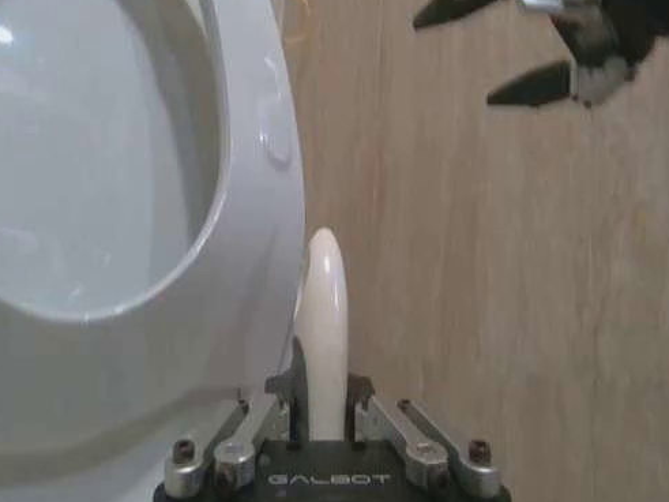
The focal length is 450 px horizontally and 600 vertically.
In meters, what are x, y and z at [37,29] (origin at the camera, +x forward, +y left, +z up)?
(0.330, 0.233, 0.130)

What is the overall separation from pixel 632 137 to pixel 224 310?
1.579ft

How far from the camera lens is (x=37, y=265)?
0.308 m

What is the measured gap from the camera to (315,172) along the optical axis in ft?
2.678

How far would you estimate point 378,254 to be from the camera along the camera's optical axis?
0.705m

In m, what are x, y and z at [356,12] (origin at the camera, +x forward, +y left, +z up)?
(0.815, -0.038, 0.326)

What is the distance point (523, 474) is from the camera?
539 millimetres

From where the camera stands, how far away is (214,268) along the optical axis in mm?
321

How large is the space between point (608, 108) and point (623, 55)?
295 mm

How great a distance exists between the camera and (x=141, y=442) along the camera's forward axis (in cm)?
32.7

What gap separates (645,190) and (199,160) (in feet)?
1.576

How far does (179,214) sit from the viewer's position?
15.79 inches

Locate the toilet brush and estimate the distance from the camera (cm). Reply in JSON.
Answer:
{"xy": [320, 336], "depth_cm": 16.3}

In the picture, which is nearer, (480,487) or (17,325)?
(480,487)

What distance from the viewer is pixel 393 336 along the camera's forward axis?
2.193ft

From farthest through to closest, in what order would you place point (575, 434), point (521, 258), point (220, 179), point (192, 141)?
point (521, 258) → point (575, 434) → point (192, 141) → point (220, 179)

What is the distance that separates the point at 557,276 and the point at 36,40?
56.5cm

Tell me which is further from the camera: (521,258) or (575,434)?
(521,258)
